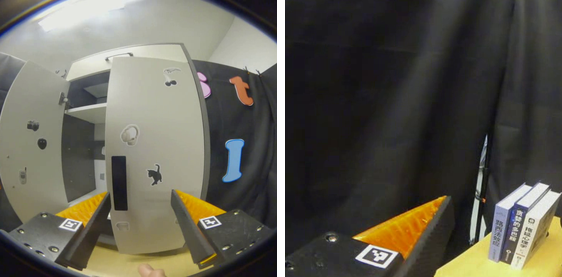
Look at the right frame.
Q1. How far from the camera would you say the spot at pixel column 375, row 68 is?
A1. 45.7 cm

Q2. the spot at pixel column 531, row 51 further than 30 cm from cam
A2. yes

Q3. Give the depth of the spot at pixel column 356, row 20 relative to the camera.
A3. 39.8 cm

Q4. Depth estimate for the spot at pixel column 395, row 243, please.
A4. 10.4 cm

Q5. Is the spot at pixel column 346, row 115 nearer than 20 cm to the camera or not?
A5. no

